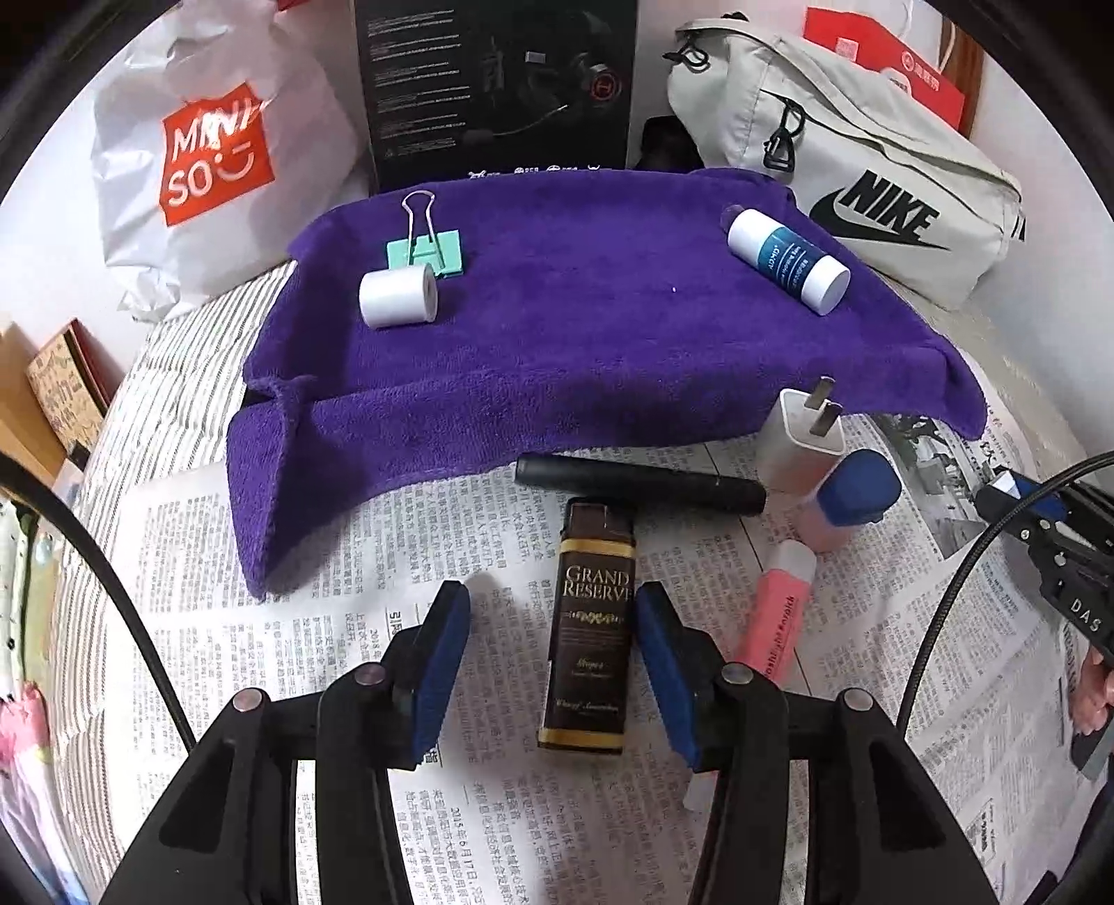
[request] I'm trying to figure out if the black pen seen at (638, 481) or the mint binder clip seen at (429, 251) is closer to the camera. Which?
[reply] The black pen
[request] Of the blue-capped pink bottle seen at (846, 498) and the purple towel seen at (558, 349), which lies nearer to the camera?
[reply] The blue-capped pink bottle
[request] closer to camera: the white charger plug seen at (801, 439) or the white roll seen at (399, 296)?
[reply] The white charger plug
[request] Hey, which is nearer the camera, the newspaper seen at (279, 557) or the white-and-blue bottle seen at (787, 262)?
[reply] The newspaper
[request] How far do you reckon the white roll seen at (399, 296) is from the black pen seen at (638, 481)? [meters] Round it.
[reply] 0.13 m
